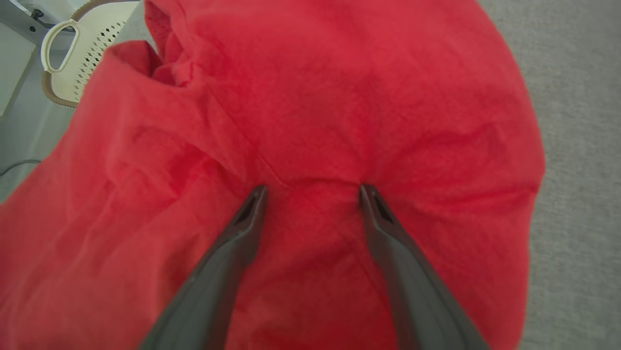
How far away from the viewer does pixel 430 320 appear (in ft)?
0.180
